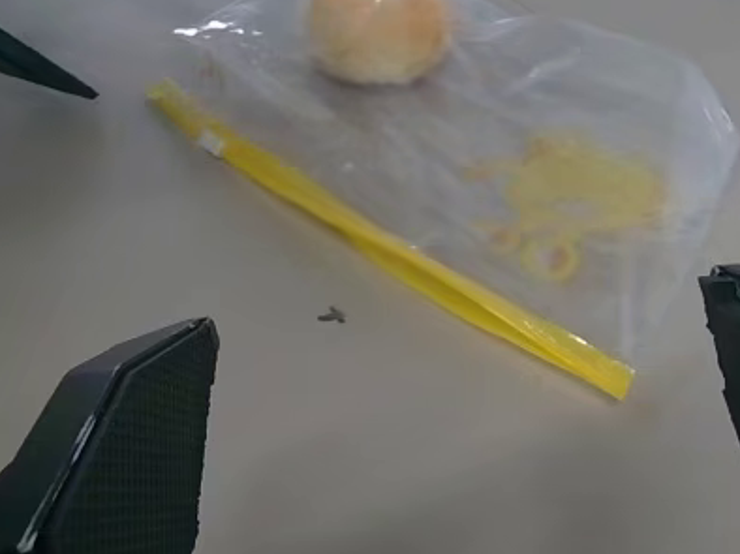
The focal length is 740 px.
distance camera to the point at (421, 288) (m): 0.239
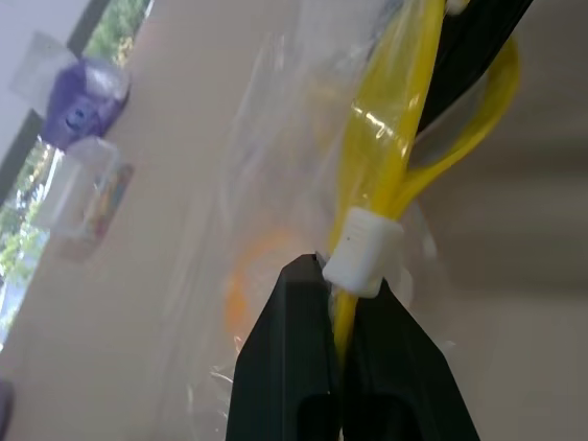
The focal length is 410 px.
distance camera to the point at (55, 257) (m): 0.470
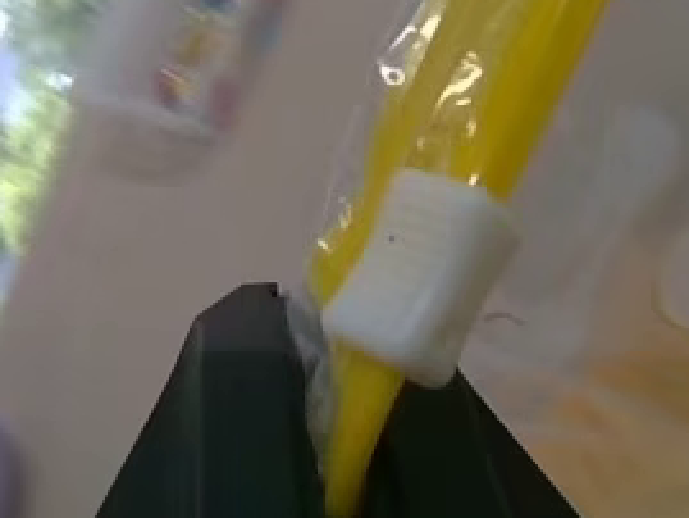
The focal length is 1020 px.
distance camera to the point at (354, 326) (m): 0.070
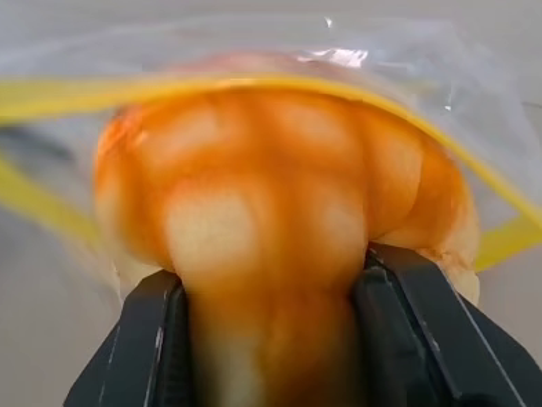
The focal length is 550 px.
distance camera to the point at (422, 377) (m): 0.062
